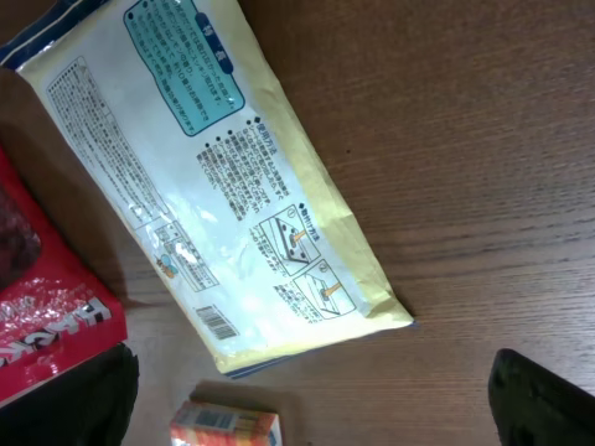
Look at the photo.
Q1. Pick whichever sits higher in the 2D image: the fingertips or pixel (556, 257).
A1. Pixel (556, 257).

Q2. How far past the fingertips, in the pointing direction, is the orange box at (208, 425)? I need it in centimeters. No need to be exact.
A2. About 12 cm.

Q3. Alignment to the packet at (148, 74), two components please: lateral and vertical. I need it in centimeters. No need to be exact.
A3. Left: 8 cm, then up: 6 cm.

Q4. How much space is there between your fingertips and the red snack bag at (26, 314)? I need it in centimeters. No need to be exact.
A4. About 25 cm.

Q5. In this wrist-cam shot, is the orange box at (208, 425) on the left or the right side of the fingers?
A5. Left.

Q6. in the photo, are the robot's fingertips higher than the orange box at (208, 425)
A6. Yes.

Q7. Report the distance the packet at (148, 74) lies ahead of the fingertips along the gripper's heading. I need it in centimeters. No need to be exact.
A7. About 12 cm.

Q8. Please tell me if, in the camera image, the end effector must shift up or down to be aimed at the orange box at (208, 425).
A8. Down.

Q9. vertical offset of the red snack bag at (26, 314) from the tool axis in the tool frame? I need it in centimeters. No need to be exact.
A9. Down: 9 cm.

